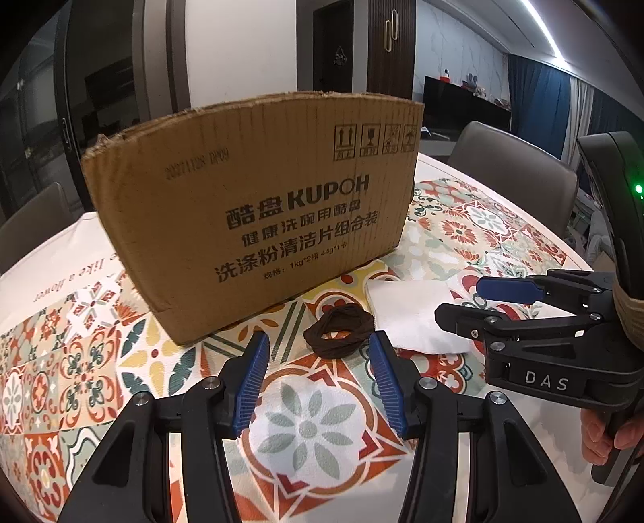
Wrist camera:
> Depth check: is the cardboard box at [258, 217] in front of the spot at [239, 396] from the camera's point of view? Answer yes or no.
No.
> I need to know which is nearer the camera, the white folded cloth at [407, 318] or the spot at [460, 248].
The nearer one is the white folded cloth at [407, 318].
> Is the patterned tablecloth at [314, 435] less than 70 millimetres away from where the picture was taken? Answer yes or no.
No.
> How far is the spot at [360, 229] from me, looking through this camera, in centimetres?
19.6 centimetres, roughly.
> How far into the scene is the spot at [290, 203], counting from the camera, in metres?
Maybe 0.144 metres.
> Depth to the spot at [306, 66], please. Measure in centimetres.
Estimated at 260.5 centimetres.
